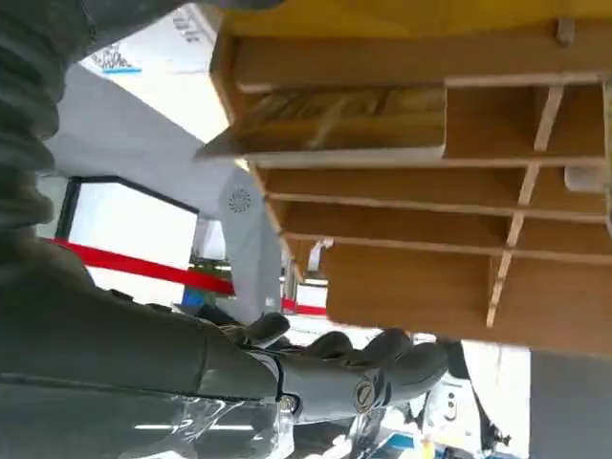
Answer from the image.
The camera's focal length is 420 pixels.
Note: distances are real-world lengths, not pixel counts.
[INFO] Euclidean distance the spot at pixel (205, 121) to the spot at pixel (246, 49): 190mm
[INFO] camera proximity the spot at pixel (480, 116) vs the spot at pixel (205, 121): The spot at pixel (480, 116)
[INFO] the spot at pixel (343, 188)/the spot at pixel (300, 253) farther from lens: The spot at pixel (300, 253)
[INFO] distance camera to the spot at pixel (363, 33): 127mm
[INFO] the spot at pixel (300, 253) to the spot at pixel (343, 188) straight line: 59mm
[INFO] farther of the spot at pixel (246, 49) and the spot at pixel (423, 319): The spot at pixel (423, 319)
